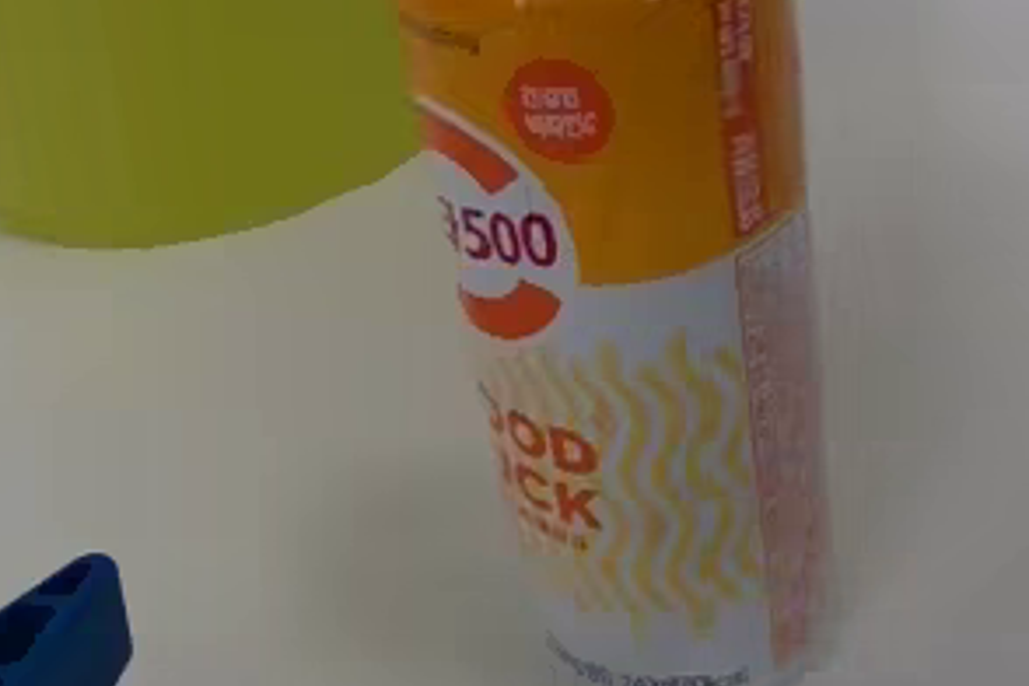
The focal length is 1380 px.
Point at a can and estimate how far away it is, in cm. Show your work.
Location: (614, 274)
Edges: (458, 289), (806, 254)
Span in pixels = sqrt((806 - 458)^2 + (289 - 254)^2) = 350 px
Real span ≈ 4.8 cm
Distance = focal length * real span / span in pixels = 1380 * 4.8 / 350 = 18.9 cm
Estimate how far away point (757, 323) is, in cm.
18.6
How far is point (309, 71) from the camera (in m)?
0.37
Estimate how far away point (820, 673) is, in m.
0.22
